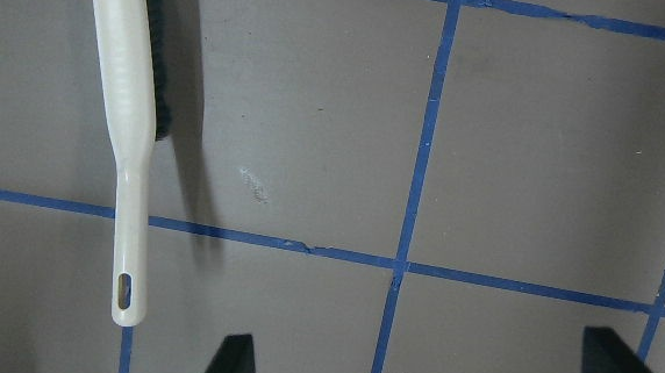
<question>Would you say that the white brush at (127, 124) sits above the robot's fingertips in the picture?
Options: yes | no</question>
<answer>yes</answer>
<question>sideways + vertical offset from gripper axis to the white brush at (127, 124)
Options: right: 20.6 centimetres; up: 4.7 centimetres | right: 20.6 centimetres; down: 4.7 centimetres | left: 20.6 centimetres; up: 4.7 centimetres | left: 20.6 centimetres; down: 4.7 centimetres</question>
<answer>left: 20.6 centimetres; up: 4.7 centimetres</answer>
